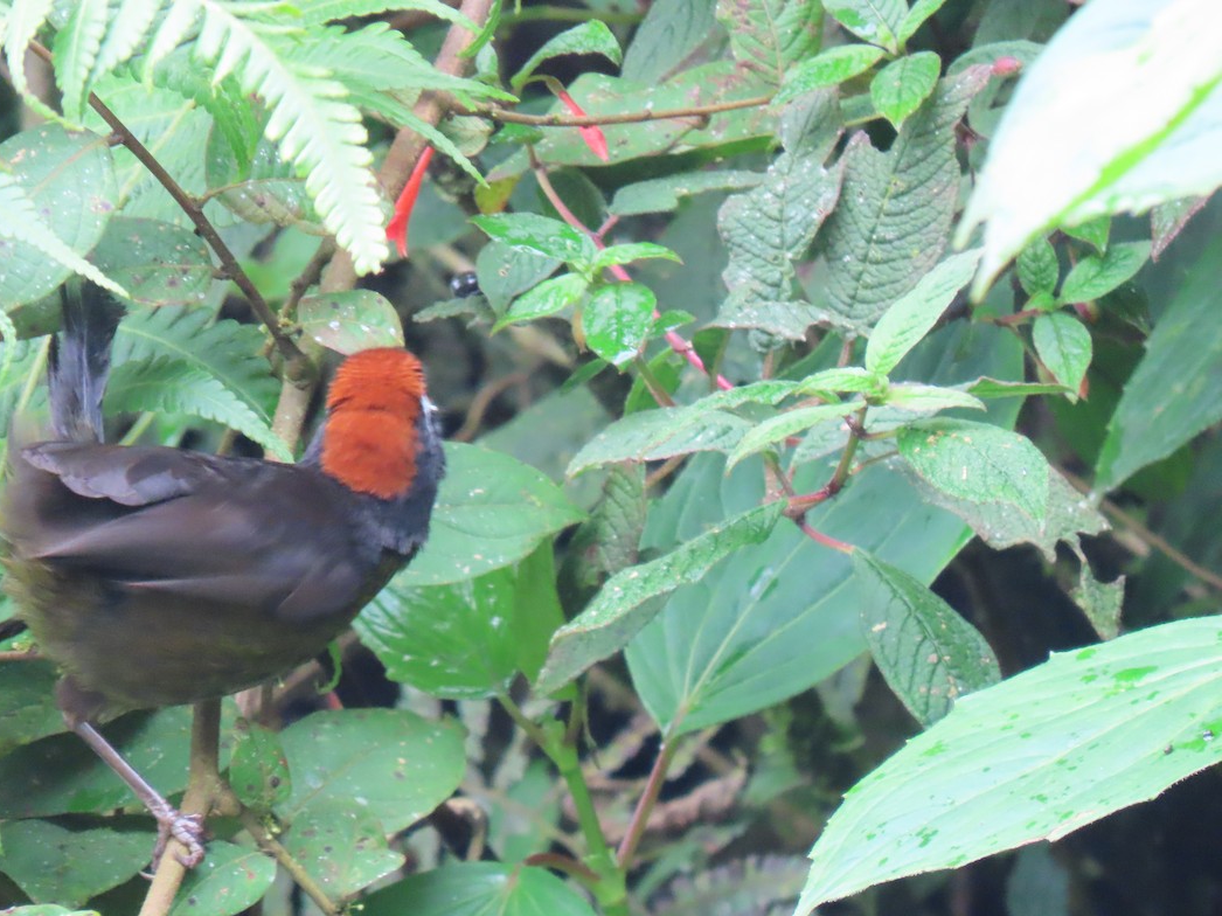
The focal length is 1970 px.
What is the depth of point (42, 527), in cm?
49.2
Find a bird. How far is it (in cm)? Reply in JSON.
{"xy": [201, 540], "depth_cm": 49.6}
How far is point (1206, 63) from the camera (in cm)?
26.0
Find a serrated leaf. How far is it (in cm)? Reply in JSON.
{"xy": [645, 595], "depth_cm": 43.7}
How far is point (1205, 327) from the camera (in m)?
0.470
